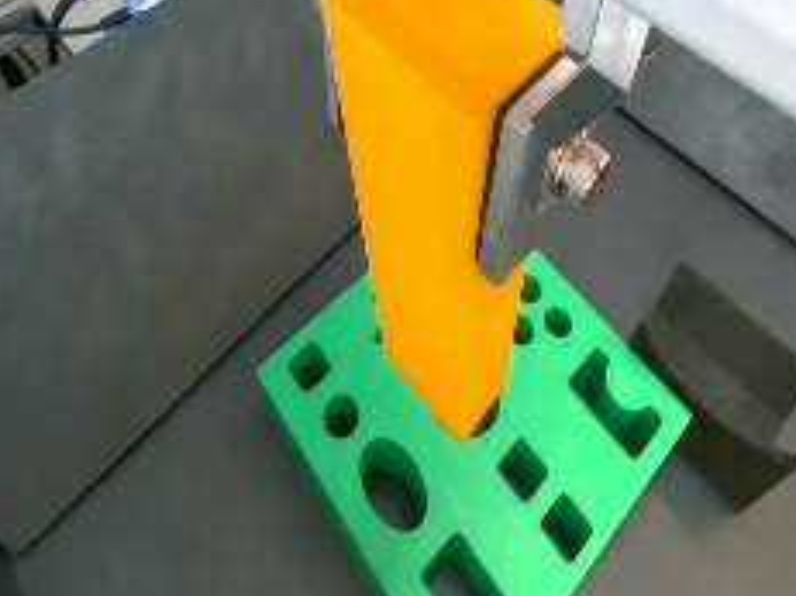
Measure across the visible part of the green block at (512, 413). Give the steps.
True size: about 22.6 cm
Edges: (360, 552), (608, 328)
Size in the image = sqrt((608 - 360)^2 + (552 - 328)^2) = 334 px
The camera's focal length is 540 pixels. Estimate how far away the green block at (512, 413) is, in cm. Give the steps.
Distance = focal length * true size / size in the image = 540 * 22.6 / 334 = 36.5 cm
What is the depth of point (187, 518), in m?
0.400
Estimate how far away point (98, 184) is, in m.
0.399
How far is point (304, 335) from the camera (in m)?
0.416
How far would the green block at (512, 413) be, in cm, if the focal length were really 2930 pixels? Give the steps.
Distance = focal length * true size / size in the image = 2930 * 22.6 / 334 = 198.3 cm
